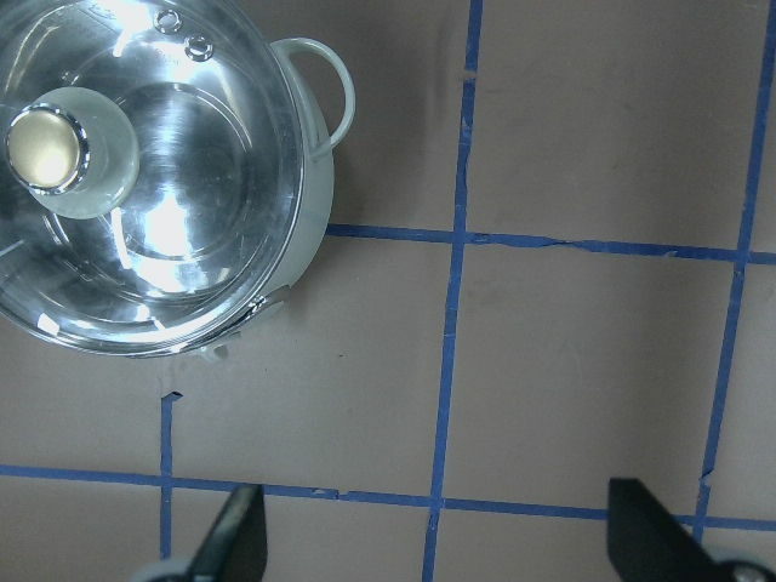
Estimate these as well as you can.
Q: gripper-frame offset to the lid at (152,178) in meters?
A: 0.179 metres left; 0.109 metres up; 0.245 metres forward
